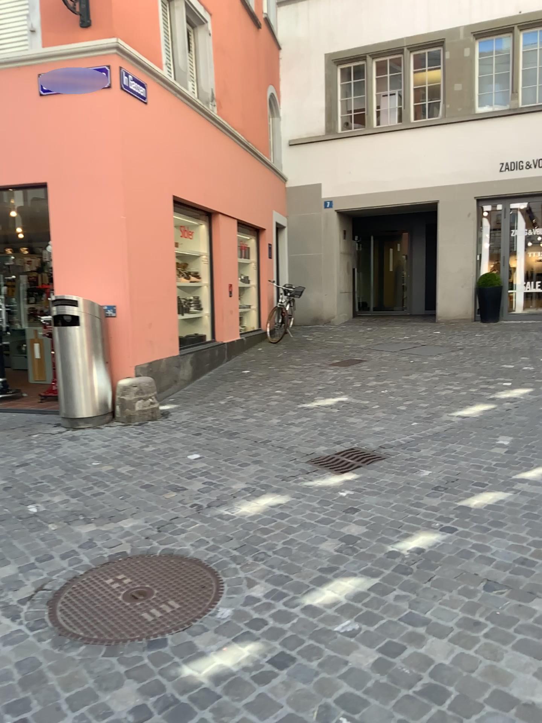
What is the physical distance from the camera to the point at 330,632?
2.27 meters

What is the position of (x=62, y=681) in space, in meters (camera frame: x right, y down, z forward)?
(-0.73, 1.12, 2.10)

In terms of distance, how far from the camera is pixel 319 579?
8.79ft

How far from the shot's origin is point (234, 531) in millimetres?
3262

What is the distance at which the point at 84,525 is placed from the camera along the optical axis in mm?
3436

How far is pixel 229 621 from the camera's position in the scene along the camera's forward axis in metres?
2.40

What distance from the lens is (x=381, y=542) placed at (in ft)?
9.89

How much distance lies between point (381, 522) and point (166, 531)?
1176 mm

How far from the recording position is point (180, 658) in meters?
2.19

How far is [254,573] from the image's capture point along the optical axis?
2.77 meters

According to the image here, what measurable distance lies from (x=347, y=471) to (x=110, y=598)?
1.96 metres

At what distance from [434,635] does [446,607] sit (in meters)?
0.21

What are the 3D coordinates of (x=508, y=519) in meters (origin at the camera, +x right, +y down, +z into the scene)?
(1.26, 0.85, 3.20)

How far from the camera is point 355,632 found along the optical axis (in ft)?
7.41

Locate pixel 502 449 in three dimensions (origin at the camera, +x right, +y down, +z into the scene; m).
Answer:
(1.66, 0.65, 4.34)
